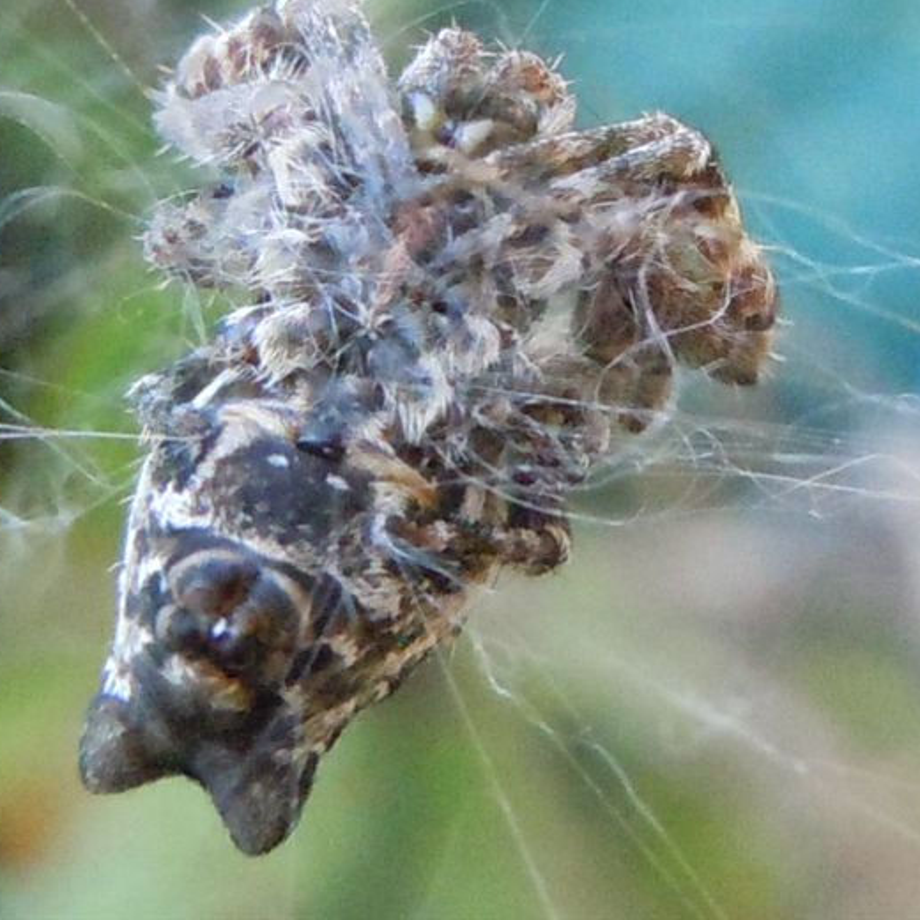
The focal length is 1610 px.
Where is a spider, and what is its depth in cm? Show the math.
Location: (384, 377)
Endpoints: (117, 789), (551, 66)
Span in pixels = sqrt((551 - 117)^2 + (789 - 66)^2) = 843 px
Physical span: about 1.2 cm
Distance from the camera = focal length * physical span / span in pixels = 1610 * 1.2 / 843 = 2.3 cm
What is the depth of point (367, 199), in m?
0.023
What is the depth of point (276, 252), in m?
0.023
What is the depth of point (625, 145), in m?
0.023
